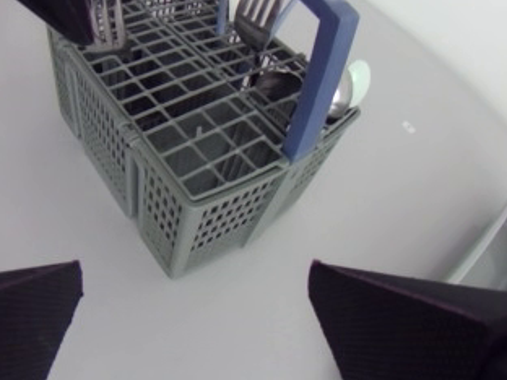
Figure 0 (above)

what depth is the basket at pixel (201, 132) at 20.4cm
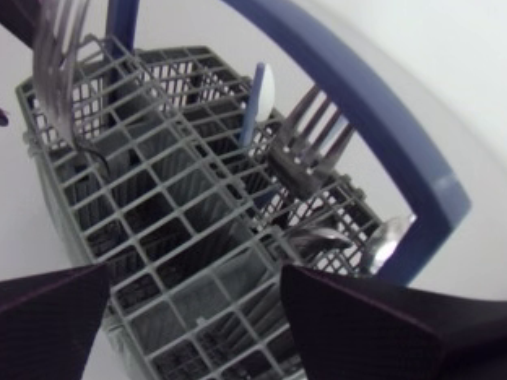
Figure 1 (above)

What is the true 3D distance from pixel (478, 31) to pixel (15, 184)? 71.5cm
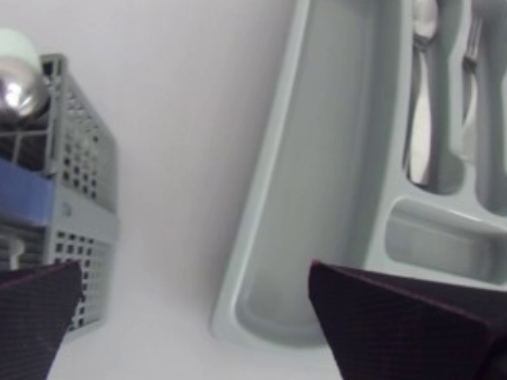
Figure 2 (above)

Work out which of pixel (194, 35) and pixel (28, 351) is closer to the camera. pixel (28, 351)
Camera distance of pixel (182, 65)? 28.5cm
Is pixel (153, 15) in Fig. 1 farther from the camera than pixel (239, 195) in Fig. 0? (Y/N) Y
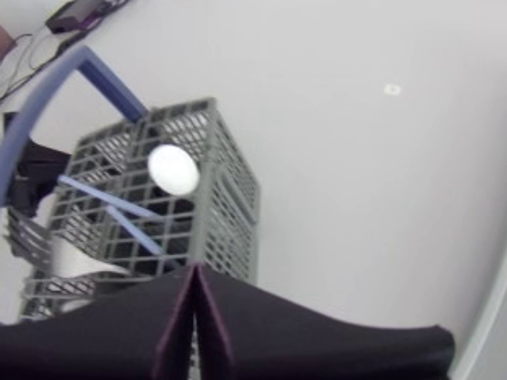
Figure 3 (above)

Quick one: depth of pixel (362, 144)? 36.0cm
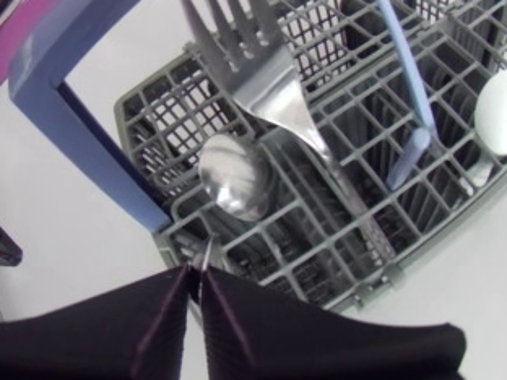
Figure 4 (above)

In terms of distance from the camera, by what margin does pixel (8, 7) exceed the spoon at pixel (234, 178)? 51.3cm
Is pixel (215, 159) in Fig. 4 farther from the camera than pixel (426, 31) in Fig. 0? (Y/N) N
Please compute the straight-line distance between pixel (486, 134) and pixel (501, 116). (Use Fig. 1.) 4.6cm
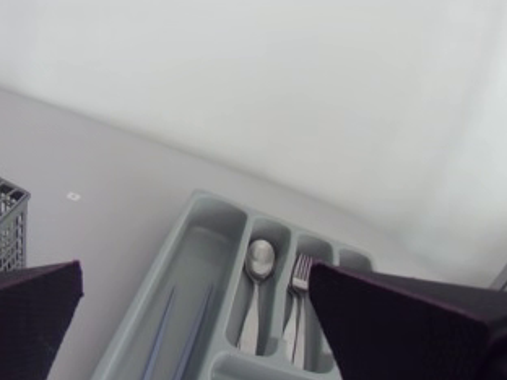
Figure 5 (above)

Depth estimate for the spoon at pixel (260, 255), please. 49.6cm
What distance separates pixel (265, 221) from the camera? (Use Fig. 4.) 13.5cm
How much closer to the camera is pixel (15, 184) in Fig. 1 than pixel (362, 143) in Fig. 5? 44.3cm
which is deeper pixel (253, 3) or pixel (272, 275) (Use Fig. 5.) pixel (253, 3)
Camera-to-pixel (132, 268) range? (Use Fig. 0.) 26.7cm
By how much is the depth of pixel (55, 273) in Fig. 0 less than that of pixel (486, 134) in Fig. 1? 49.7cm
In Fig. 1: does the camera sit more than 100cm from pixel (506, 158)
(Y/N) N
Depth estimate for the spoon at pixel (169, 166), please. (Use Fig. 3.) 24.7cm
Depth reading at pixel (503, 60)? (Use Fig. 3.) 34.9cm
